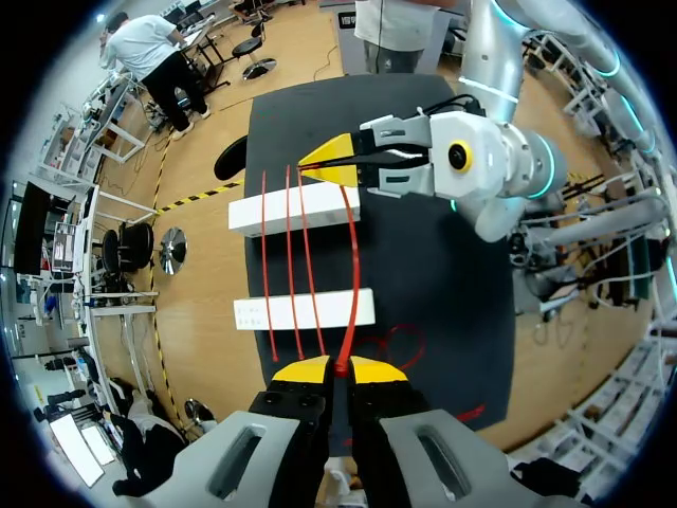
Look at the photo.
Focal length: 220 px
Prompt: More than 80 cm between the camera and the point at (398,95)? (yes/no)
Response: No.

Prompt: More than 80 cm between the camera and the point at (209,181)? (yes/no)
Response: Yes.

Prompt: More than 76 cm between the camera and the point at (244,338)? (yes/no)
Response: Yes.

